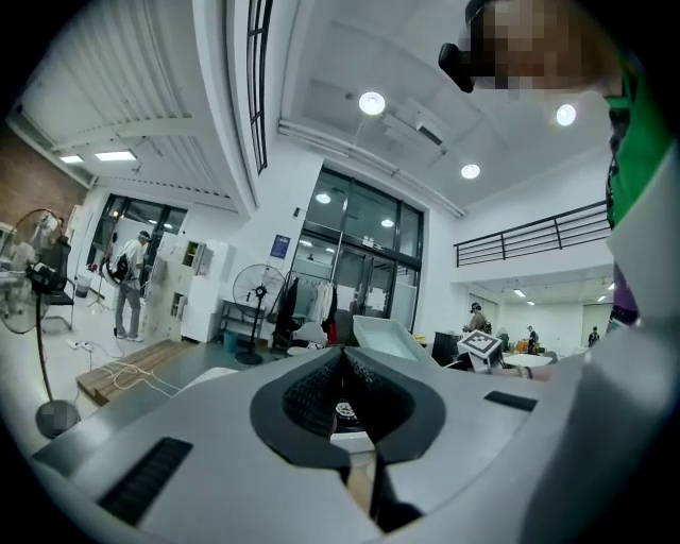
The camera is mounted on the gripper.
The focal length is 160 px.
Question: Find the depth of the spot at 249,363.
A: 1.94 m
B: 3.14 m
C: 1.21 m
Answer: A

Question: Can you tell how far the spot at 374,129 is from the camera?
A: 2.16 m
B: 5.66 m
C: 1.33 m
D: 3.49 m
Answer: D

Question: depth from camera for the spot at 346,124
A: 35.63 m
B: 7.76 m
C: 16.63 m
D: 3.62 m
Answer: D

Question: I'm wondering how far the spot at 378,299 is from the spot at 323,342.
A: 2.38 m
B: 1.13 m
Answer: A

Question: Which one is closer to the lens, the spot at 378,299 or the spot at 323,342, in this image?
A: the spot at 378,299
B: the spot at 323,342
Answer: B

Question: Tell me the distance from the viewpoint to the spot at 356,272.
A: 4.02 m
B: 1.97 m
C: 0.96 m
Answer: A

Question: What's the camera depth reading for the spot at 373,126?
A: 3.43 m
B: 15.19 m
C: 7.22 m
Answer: A

